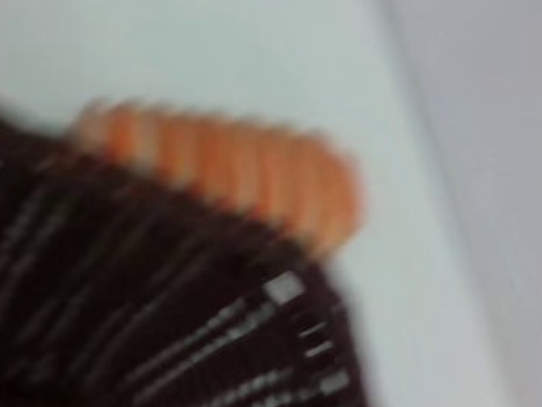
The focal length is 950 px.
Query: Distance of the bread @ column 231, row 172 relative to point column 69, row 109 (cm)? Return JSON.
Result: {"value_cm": 7.7}
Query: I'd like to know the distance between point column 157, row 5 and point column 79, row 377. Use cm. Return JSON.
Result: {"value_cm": 20.1}
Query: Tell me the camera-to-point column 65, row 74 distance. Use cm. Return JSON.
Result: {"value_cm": 40.6}
